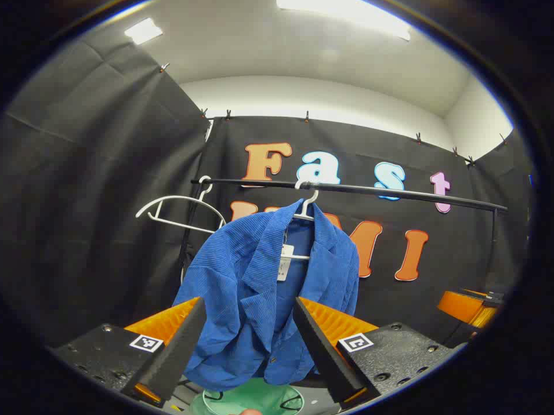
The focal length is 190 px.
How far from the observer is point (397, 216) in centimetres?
78.5

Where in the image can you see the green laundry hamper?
(253,401)

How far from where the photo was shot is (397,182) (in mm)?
822

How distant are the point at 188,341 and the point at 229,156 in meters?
1.082

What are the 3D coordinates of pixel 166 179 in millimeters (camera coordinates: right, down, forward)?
(-564, -166, 826)

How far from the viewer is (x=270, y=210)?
35.84 inches

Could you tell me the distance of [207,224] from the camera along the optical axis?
1.008 metres

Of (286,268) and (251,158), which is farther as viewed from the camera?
(251,158)

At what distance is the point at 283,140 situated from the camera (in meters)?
0.997

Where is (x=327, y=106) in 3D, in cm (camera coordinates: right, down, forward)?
(48.3, -101.3, 139.4)

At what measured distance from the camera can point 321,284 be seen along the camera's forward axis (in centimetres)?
34.7

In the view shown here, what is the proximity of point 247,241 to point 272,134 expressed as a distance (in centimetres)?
89.2

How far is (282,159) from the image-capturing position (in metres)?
0.967

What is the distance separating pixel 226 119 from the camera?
1.116m

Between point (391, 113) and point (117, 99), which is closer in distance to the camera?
point (117, 99)

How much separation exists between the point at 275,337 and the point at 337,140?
1.030m

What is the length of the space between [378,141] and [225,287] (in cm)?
110.3

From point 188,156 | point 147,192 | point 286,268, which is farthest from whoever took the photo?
point 188,156
